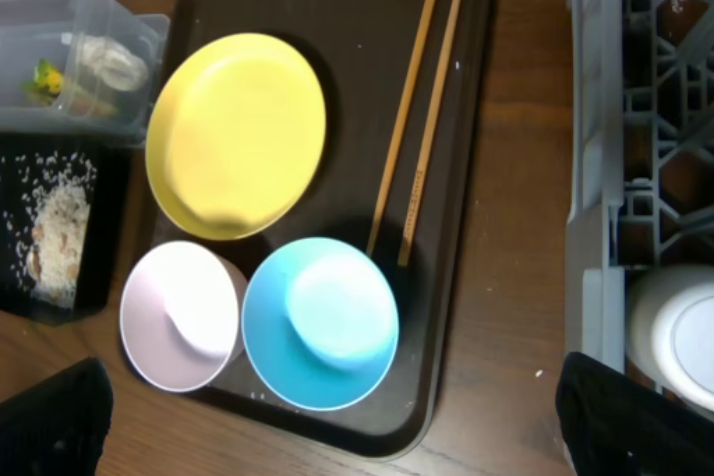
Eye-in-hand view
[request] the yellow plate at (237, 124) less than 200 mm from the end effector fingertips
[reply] no
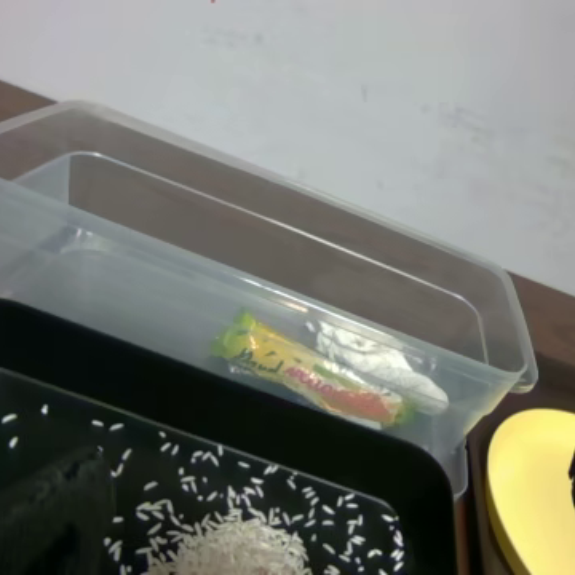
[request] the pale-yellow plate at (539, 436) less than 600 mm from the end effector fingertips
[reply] yes
